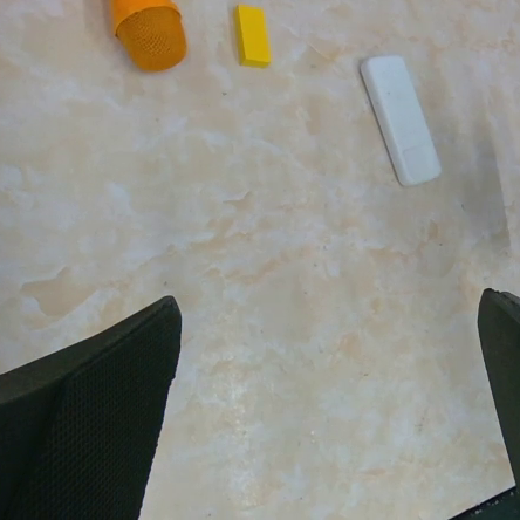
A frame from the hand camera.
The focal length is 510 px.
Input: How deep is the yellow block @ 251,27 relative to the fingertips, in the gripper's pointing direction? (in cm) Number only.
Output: 33.6
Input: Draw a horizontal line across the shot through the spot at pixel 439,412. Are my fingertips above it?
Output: yes
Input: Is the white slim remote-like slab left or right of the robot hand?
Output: right
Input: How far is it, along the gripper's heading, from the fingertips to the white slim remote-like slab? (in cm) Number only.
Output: 34.2
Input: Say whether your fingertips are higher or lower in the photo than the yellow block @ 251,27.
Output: lower
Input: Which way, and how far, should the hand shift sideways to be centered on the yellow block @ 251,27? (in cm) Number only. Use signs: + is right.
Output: -7.5
